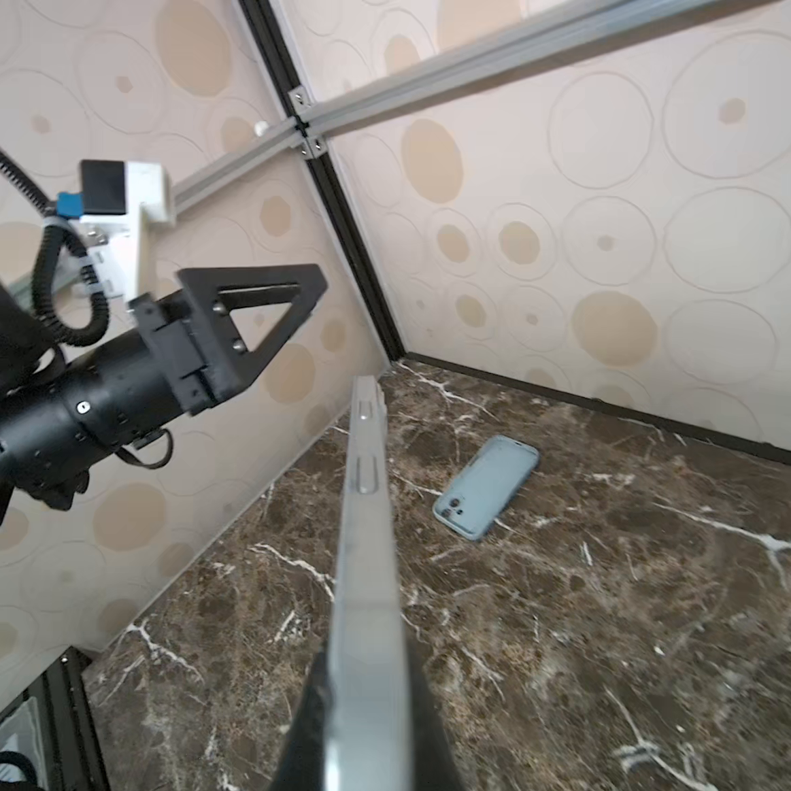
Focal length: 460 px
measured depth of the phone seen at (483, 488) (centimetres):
60
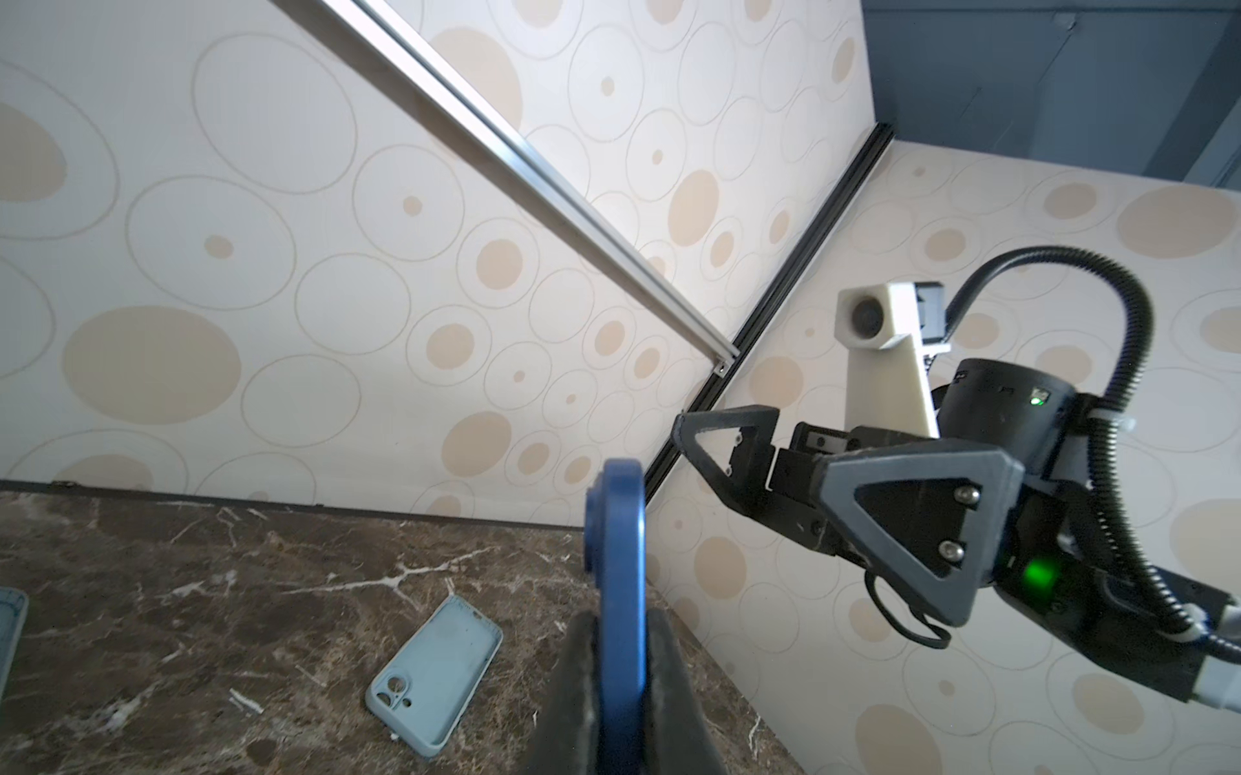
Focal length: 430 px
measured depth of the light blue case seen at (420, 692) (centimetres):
37
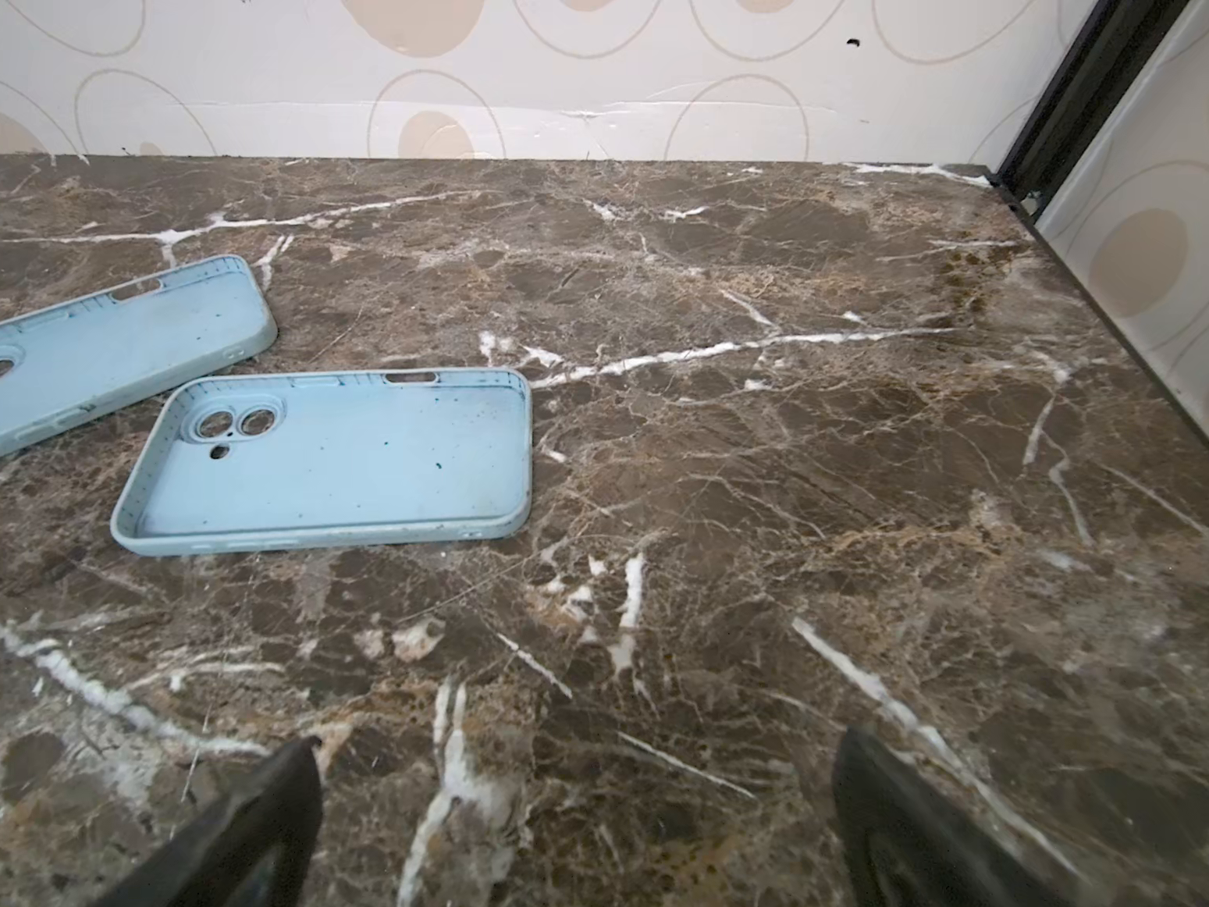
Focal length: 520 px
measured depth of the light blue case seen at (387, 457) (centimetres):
21
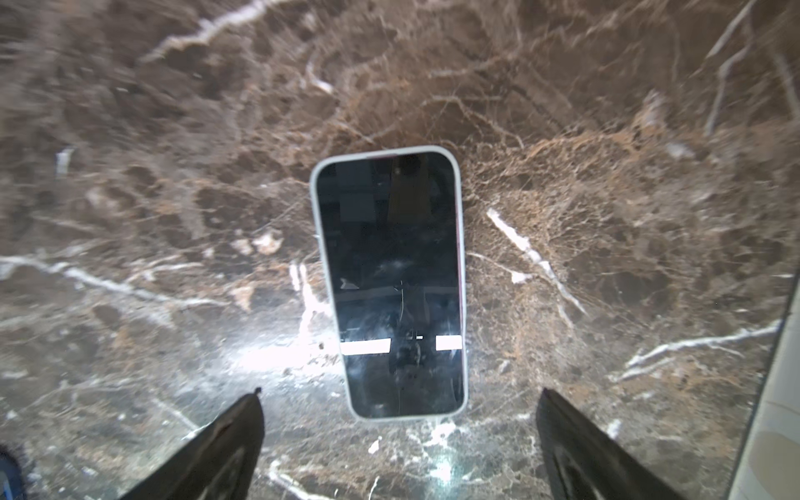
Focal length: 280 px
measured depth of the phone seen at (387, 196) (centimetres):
14
